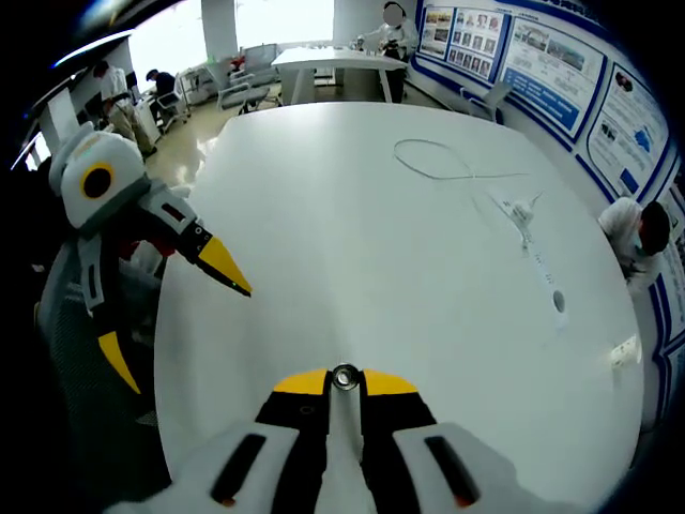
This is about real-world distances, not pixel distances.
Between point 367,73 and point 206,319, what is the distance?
3.08 metres

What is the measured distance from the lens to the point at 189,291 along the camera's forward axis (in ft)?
0.77

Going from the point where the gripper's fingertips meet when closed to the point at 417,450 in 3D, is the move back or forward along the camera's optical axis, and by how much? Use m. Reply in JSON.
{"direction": "back", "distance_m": 0.081}

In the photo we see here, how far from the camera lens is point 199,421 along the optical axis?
0.516 ft

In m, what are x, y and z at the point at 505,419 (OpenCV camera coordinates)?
(0.187, 0.183, 0.166)

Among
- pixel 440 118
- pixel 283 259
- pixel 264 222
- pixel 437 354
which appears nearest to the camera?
pixel 437 354

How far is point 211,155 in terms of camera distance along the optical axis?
394 mm

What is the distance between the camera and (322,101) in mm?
2319

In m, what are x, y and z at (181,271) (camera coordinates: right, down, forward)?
(-0.225, 0.011, 0.248)

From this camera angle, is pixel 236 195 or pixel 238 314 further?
pixel 236 195

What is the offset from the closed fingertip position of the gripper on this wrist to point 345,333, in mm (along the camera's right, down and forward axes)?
(-5, 10, 98)

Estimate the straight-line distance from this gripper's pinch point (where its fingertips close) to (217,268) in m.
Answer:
0.12

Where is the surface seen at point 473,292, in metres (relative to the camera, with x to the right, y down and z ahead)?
(0.161, 0.037, 0.252)

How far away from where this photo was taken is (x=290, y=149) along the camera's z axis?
0.40 metres

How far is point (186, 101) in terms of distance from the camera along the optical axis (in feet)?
7.99

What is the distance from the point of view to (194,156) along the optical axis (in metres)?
1.70

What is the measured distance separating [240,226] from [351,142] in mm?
279

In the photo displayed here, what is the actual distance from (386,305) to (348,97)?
307.1cm

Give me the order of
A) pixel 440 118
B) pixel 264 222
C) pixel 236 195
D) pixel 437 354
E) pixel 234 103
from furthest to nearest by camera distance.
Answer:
1. pixel 234 103
2. pixel 440 118
3. pixel 236 195
4. pixel 264 222
5. pixel 437 354

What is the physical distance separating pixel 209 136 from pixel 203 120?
2.657ft

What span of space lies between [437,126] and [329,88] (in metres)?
3.26

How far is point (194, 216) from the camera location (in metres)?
0.15

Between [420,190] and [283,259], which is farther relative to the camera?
[420,190]

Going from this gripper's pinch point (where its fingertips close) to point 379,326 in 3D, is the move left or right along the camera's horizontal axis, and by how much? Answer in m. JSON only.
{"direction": "right", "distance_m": 0.031}

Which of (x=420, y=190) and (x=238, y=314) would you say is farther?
(x=420, y=190)

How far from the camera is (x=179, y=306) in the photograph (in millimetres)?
222

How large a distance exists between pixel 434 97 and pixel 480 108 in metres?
1.39
